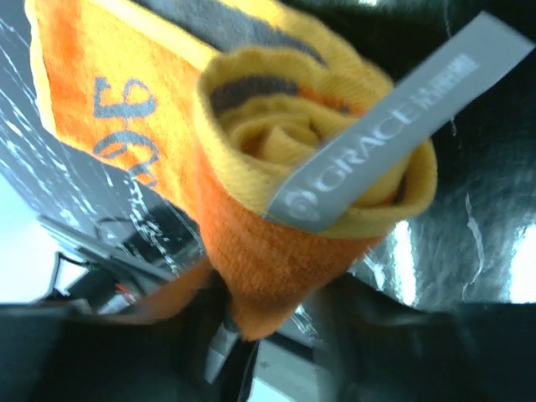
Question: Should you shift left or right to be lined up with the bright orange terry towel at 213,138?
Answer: Pretty sure it's left.

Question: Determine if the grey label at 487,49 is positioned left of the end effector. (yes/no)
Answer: No.

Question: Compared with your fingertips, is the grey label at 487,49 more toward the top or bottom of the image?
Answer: The grey label at 487,49 is closer to the top edge than the fingertips.

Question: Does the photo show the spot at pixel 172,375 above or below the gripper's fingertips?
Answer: In the photo, the spot at pixel 172,375 is below the gripper's fingertips.

